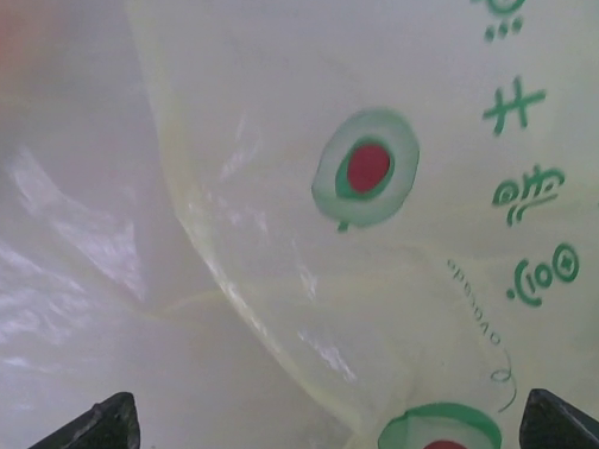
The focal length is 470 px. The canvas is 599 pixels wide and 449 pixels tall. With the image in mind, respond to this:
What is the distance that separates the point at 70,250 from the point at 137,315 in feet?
0.143

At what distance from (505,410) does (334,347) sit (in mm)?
73

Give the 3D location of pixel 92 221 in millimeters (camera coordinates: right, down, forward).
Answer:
(-92, -1, 211)

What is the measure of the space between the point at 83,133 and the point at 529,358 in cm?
22.7

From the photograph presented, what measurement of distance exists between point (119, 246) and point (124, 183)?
0.032 meters

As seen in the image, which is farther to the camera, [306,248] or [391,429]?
[306,248]

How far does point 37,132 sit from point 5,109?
0.016 meters

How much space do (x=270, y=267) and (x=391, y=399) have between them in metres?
0.075

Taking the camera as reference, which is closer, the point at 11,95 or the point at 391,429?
the point at 391,429

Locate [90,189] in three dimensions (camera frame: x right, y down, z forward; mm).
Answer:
(-96, -16, 219)

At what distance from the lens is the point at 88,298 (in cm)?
19.3

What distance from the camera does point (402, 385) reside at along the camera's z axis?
18.1cm

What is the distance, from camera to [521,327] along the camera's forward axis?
0.194 metres

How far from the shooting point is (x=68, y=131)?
22.9 centimetres

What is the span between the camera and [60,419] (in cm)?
17.1

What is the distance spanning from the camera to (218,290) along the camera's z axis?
0.197 metres

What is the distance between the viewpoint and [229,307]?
19.4 centimetres

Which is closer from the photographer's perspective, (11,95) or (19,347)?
(19,347)

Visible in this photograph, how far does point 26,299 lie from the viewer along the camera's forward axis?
0.193m

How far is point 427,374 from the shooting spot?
18.3 centimetres

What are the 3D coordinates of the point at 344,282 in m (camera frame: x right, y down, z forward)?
(0.020, 0.025, 0.203)
